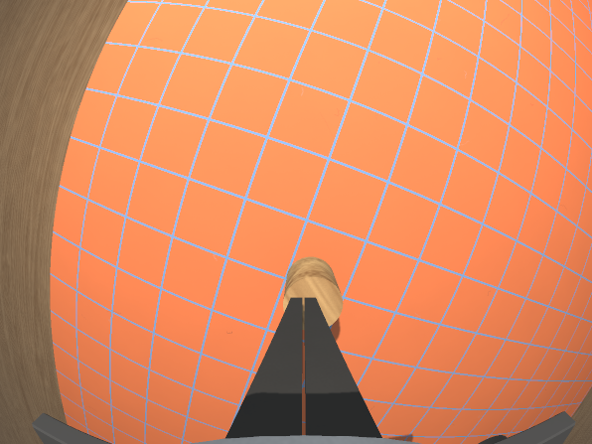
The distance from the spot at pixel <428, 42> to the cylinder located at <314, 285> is 19.4cm.
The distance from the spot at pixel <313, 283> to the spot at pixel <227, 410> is 16.6cm.
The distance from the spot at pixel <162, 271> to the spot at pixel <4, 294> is 159.3cm.
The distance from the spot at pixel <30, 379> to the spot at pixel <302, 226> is 195.1cm.
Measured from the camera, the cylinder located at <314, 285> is 14.9cm away.
